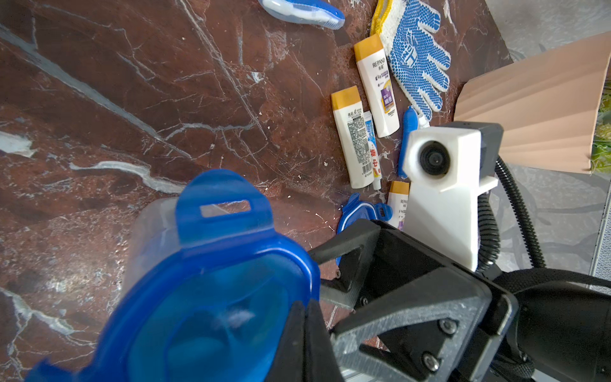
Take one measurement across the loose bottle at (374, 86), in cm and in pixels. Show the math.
True size ≈ 3.7 cm
Edge pixels: (364, 89), (391, 83)
Size in the image = √((391 − 364)² + (89 − 83)²) = 28 px
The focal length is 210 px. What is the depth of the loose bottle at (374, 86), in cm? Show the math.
Distance from the camera = focal length × true size / size in the image = 210 × 3.7 / 28 = 27.8 cm
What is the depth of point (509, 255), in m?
0.628
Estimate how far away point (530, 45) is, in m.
0.572
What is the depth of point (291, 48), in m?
0.231
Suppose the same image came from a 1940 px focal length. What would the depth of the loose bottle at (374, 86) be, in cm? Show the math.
Distance from the camera = focal length × true size / size in the image = 1940 × 3.7 / 28 = 256.4 cm
